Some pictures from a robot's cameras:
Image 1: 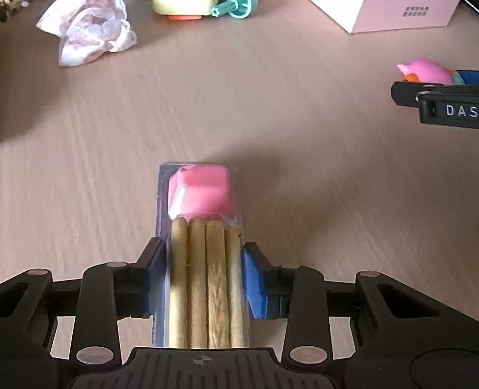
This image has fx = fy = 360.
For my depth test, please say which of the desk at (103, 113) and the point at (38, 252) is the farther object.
desk at (103, 113)

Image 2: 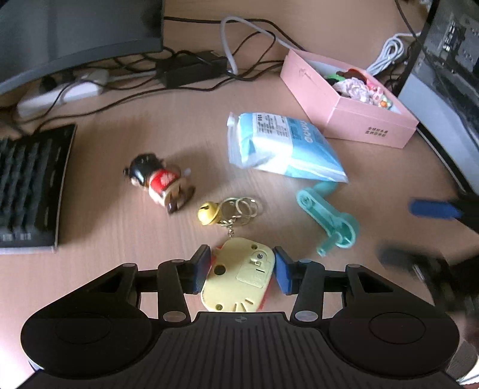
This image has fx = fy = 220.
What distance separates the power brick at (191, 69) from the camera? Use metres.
0.303

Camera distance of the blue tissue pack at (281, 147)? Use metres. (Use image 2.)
0.198

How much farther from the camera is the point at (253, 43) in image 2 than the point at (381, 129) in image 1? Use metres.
0.088

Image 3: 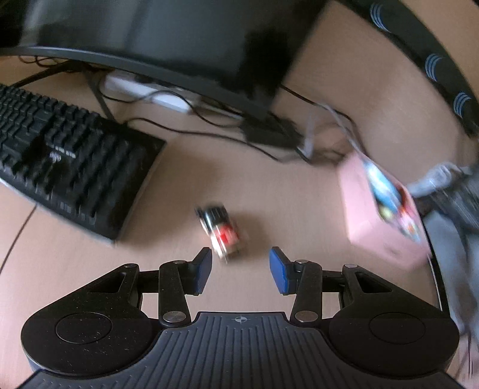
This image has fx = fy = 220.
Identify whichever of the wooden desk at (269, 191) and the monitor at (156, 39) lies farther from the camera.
wooden desk

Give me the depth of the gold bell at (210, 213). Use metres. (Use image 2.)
0.178

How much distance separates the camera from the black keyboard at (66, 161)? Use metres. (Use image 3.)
0.175

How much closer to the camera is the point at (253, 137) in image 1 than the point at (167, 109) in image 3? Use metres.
0.122

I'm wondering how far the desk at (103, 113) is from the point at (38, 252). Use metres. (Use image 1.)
0.097

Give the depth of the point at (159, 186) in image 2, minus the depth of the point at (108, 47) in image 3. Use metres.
-0.028

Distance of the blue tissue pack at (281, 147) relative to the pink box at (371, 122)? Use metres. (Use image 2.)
0.183

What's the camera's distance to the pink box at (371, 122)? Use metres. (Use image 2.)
0.272

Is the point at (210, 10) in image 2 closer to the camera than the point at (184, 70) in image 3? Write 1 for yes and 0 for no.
0

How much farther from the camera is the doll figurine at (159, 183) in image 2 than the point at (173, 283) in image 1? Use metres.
0.046

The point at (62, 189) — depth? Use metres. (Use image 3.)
0.163

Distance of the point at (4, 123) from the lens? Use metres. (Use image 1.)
0.193

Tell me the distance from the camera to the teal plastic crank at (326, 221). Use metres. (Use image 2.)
0.195

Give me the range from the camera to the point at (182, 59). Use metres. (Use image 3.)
0.223

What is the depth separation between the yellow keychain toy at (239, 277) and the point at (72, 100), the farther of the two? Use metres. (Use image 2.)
0.128

